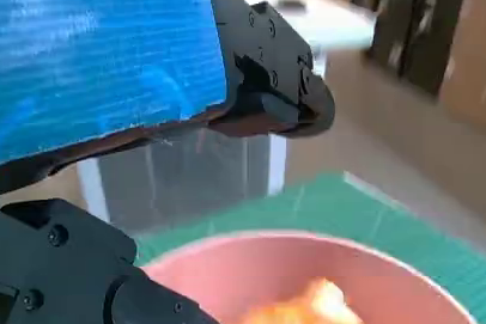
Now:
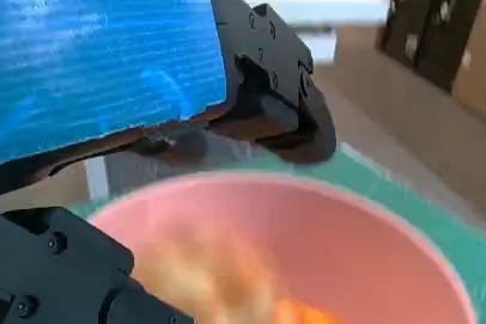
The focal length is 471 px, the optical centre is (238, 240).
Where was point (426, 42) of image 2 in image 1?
[409, 55]
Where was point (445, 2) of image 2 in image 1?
[424, 16]
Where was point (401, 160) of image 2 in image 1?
[396, 172]
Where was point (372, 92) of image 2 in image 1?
[361, 106]
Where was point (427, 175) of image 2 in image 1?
[423, 185]
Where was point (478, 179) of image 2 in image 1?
[473, 186]
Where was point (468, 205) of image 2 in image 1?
[466, 212]
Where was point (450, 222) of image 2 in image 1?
[460, 248]
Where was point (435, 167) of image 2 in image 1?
[429, 177]
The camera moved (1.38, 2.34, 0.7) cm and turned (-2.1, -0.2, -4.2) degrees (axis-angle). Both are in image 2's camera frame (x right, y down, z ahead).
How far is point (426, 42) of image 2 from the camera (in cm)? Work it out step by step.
Match in image 1: (409, 55)
Lens distortion: small
Without the rotation = (409, 55) rotated by (2.1, 0.2, 4.2) degrees = (427, 48)
Disparity in y = 48 - 42 = 6 px, too small to triangulate
Depth by eye ≈ 261.6 cm
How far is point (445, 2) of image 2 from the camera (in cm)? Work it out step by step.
Match in image 1: (424, 16)
Lens distortion: small
Without the rotation = (424, 16) rotated by (2.1, 0.2, 4.2) degrees = (446, 9)
Disparity in y = 9 - 2 = 7 px, too small to triangulate
Depth by eye ≈ 245.7 cm
